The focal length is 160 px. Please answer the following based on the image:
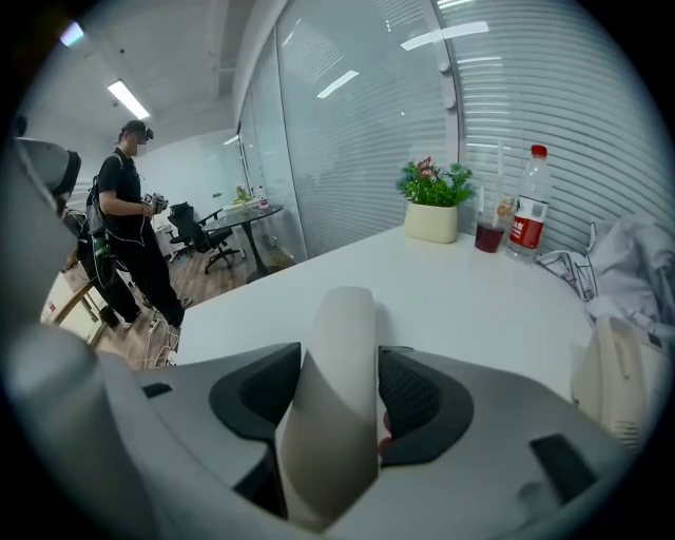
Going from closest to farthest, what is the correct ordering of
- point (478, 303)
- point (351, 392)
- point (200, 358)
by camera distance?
point (351, 392)
point (200, 358)
point (478, 303)

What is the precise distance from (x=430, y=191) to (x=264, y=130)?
183.4 cm

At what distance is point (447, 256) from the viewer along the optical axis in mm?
259

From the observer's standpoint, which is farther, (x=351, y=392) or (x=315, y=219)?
(x=315, y=219)

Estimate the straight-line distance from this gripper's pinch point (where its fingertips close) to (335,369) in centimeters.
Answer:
2.3

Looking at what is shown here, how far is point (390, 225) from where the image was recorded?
1.880 feet

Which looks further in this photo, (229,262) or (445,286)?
(229,262)

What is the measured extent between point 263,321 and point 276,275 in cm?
9.6

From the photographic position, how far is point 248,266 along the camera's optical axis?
203.6 cm

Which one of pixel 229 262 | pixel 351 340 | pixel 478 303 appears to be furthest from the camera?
pixel 229 262

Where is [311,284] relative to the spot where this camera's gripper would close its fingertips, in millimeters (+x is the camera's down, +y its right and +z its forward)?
(-28, -31, 122)

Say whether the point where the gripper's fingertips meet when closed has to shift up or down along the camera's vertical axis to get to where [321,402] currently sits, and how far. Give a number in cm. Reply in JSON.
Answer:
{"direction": "down", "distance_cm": 2.2}

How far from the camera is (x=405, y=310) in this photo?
170mm

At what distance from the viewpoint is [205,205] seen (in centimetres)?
275.6

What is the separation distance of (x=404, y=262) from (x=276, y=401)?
25.3cm

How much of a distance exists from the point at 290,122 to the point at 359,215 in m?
0.859

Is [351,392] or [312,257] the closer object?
[351,392]

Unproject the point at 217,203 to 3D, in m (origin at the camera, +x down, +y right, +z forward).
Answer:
(-1.438, -2.680, 2.919)

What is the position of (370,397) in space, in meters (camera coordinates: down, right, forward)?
(0.075, 0.019, 0.075)

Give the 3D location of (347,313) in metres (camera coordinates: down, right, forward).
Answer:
(0.034, 0.007, 0.113)

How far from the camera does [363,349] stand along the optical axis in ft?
0.314

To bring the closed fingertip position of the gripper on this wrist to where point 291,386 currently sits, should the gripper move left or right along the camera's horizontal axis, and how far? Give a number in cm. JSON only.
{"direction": "left", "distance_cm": 2.1}

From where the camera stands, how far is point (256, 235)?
3.169 metres

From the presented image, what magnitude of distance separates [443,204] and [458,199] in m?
0.038

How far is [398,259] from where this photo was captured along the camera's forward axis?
267 millimetres

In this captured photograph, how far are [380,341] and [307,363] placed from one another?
7.9 cm

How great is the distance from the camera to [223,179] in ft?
9.299
